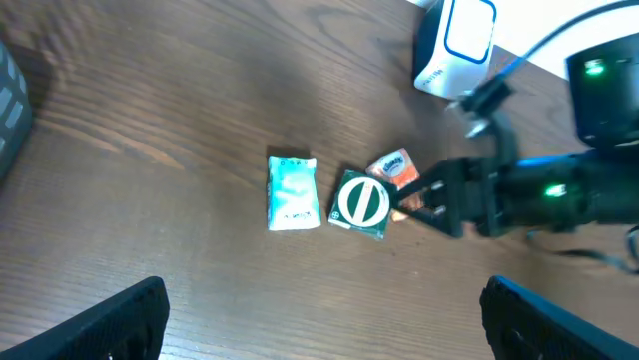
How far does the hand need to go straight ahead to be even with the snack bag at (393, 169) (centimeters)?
28.7
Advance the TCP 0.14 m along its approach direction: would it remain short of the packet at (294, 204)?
Yes.
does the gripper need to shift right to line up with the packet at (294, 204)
No.
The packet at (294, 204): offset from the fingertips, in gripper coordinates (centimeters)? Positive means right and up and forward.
[-2.9, -9.6, 21.8]
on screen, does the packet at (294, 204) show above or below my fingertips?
Above.
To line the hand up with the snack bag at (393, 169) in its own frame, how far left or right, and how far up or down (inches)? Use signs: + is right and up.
[3.4, -3.5]
